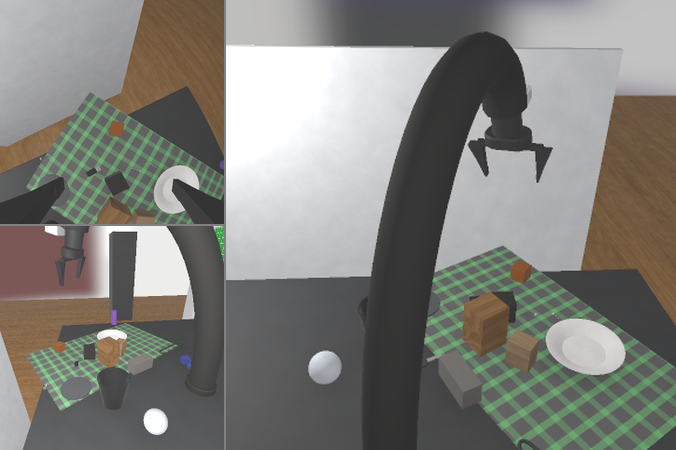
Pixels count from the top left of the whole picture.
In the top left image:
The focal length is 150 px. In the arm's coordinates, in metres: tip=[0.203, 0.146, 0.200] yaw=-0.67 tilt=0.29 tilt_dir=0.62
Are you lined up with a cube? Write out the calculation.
Cube: at (116, 183)
Spot straight below the gripper: (109, 165)
Offset right in the picture: about 0.017 m
Offset up in the picture: about -0.042 m
Picture right, in the arm's axes = (cos(yaw), sin(yaw)) = (cos(-0.67), sin(-0.67)) = (0.784, -0.621)
Picture up, in the arm's axes = (-sin(yaw), cos(yaw)) = (0.621, 0.784)
Move = offset right * picture right + offset up * picture up = 0.017 * (0.784, -0.621) + (-0.042) * (0.621, 0.784) = (-0.013, -0.043) m
Goal = tip + move = (0.203, 0.146) + (-0.013, -0.043) = (0.190, 0.103) m
Distance to move = sqrt((-0.013)^2 + (-0.043)^2) = 0.045 m
Lined up (within 0.02 m)? 0.045 >= 0.02, so no
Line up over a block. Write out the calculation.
Block: at (114, 213)
Spot straight below the gripper: (109, 165)
Offset right in the picture: about 0.008 m
Offset up in the picture: about -0.106 m
Picture right, in the arm's axes = (cos(yaw), sin(yaw)) = (cos(-0.67), sin(-0.67)) = (0.784, -0.621)
Picture up, in the arm's axes = (-sin(yaw), cos(yaw)) = (0.621, 0.784)
Move = offset right * picture right + offset up * picture up = 0.008 * (0.784, -0.621) + (-0.106) * (0.621, 0.784) = (-0.060, -0.088) m
Goal = tip + move = (0.203, 0.146) + (-0.060, -0.088) = (0.143, 0.058) m
Distance to move = sqrt((-0.060)^2 + (-0.088)^2) = 0.107 m
Lined up already (within 0.02 m)? 0.107 >= 0.02, so no
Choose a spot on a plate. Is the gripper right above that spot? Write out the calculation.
Plate: at (165, 187)
Spot straight below the gripper: (109, 165)
Offset right in the picture: about 0.162 m
Offset up in the picture: about -0.071 m
Picture right, in the arm's axes = (cos(yaw), sin(yaw)) = (cos(-0.67), sin(-0.67)) = (0.784, -0.621)
Picture up, in the arm's axes = (-sin(yaw), cos(yaw)) = (0.621, 0.784)
Move = offset right * picture right + offset up * picture up = 0.162 * (0.784, -0.621) + (-0.071) * (0.621, 0.784) = (0.083, -0.156) m
Goal = tip + move = (0.203, 0.146) + (0.083, -0.156) = (0.286, -0.010) m
Distance to move = sqrt(0.083^2 + (-0.156)^2) = 0.177 m
Lined up (within 0.02 m)? 0.177 >= 0.02, so no
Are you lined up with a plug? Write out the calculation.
Plug: at (93, 171)
Spot straight below the gripper: (109, 165)
Offset right in the picture: about -0.045 m
Offset up in the picture: about -0.018 m
Picture right, in the arm's axes = (cos(yaw), sin(yaw)) = (cos(-0.67), sin(-0.67)) = (0.784, -0.621)
Picture up, in the arm's axes = (-sin(yaw), cos(yaw)) = (0.621, 0.784)
Move = offset right * picture right + offset up * picture up = -0.045 * (0.784, -0.621) + (-0.018) * (0.621, 0.784) = (-0.046, 0.014) m
Goal = tip + move = (0.203, 0.146) + (-0.046, 0.014) = (0.157, 0.160) m
Distance to move = sqrt((-0.046)^2 + 0.014^2) = 0.048 m
Lined up (within 0.02 m)? 0.048 >= 0.02, so no
